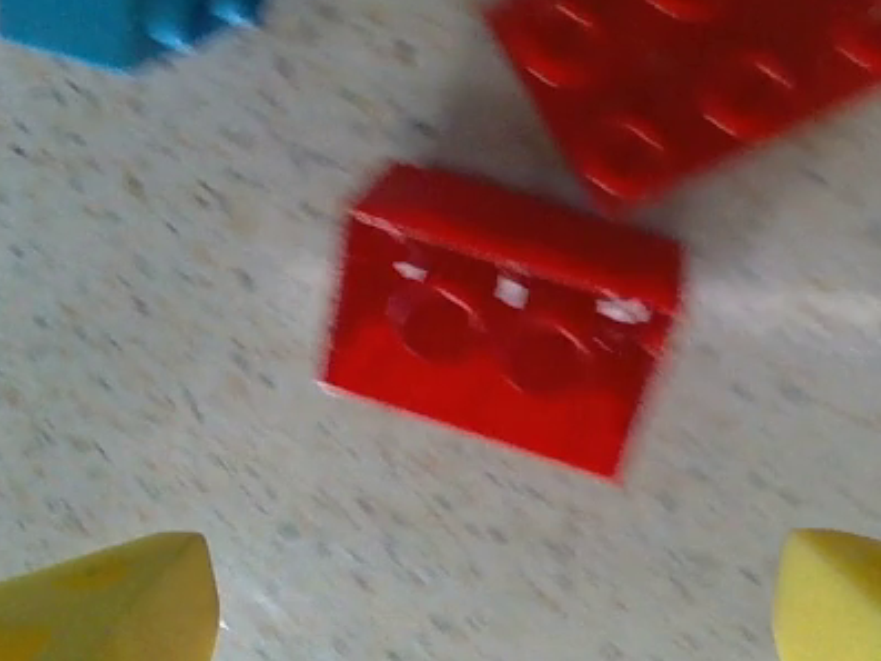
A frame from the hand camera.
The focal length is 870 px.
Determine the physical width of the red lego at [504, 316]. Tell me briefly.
The red lego at [504, 316]: about 4.6 cm.

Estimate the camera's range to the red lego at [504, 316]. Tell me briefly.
About 12.2 cm.

